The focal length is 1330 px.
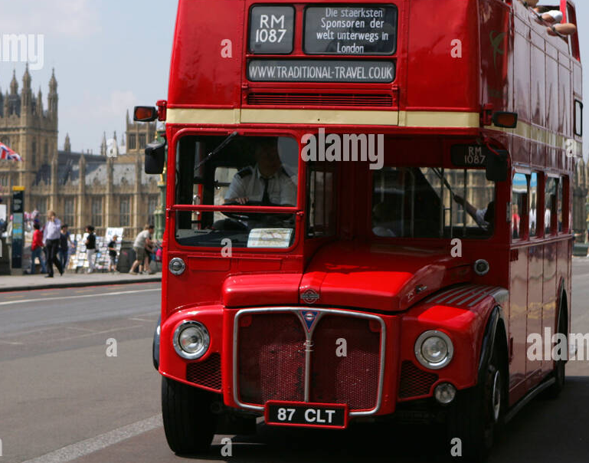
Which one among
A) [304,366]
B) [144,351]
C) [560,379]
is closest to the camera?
[304,366]

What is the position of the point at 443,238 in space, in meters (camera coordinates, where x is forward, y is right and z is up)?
(9.02, 1.01, -0.05)

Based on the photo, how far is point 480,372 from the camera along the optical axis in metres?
7.92

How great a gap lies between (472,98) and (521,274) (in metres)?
2.00

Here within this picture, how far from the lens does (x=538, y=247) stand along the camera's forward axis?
35.2 feet

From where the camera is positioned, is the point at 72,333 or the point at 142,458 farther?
the point at 72,333

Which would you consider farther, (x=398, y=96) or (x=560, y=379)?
(x=560, y=379)

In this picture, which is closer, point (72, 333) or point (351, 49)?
point (351, 49)

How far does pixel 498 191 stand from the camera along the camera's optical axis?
8921mm

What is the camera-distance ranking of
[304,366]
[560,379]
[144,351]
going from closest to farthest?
1. [304,366]
2. [560,379]
3. [144,351]

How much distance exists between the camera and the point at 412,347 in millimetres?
7743

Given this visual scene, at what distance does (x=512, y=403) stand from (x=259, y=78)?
9.79 ft

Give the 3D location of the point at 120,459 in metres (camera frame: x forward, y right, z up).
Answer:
(8.33, -1.08, -1.41)

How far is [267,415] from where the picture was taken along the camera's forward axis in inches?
308

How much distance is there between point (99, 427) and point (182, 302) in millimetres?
1745

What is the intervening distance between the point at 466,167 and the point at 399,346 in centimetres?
153

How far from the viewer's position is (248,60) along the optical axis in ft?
27.6

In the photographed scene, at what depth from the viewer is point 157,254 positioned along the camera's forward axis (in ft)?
137

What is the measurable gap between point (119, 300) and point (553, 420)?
1643 cm

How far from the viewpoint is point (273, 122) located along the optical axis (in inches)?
328

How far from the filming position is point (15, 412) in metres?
10.5

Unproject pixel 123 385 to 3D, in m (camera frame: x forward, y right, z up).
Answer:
(12.23, -1.56, -1.41)

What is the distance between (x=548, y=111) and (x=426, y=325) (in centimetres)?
402
